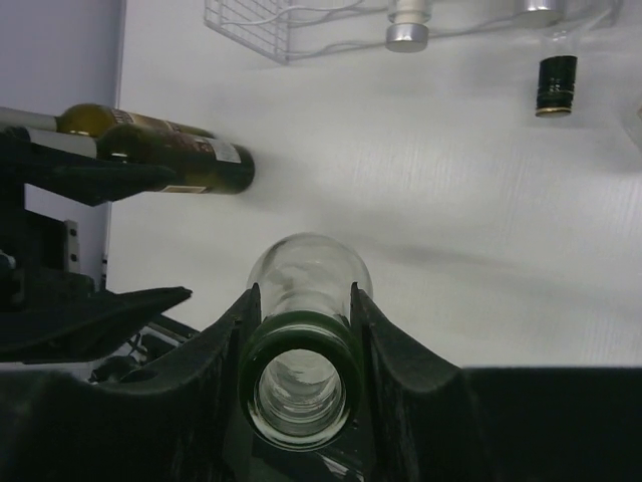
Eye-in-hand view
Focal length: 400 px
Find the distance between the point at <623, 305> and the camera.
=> 36.8 centimetres
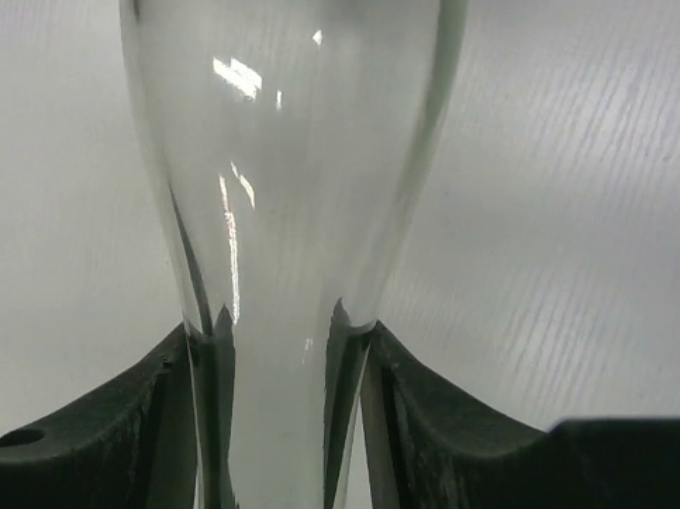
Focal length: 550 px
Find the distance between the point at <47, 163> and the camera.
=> 26.6 centimetres
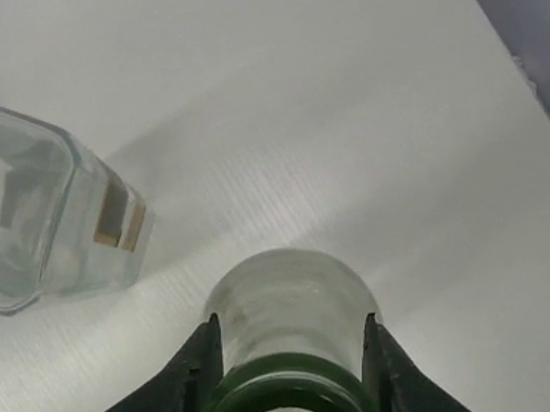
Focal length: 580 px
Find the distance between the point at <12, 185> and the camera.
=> 18.5 centimetres
